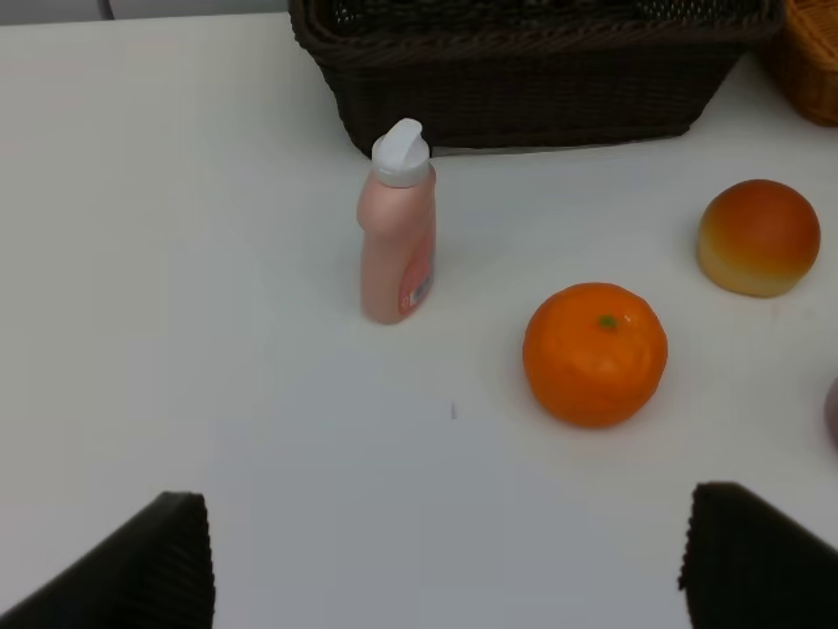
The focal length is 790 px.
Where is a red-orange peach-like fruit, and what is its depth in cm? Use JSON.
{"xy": [760, 239], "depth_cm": 44.7}
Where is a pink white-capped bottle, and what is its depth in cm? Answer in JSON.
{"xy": [397, 229], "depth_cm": 39.6}
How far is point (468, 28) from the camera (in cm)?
59.9
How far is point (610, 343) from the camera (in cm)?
38.4
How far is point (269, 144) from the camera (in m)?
0.535
